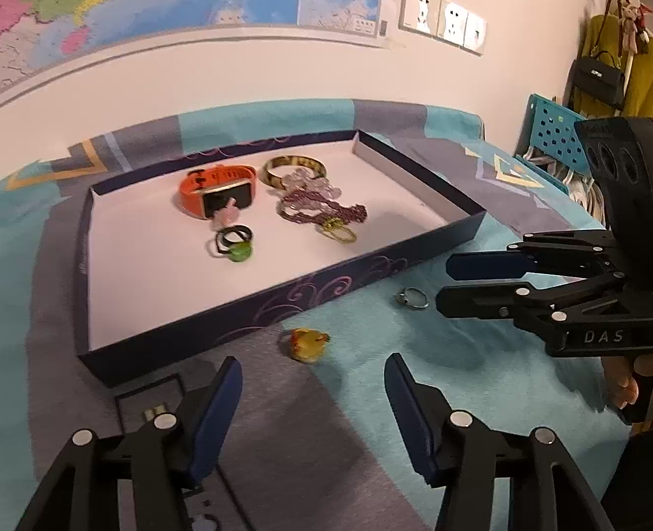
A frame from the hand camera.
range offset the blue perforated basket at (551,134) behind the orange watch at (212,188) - 44.2 cm.
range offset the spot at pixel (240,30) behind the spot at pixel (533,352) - 11.1 cm.
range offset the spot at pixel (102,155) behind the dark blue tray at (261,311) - 11.6 cm.
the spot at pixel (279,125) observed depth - 37.1 cm.
